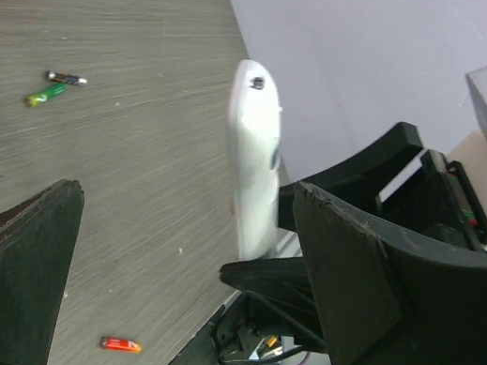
[request] fingers to the green battery at [56, 88] how far
A: 26.1 cm B: 14.0 cm
[reply] A
[request] Right or left: which way to slide the gripper toward the orange battery at [113, 343]?
A: left B: right
[reply] A
[request] What's the depth to the orange battery at [113, 343]?
A: 8.2 cm B: 16.9 cm C: 34.5 cm D: 4.0 cm
[reply] C
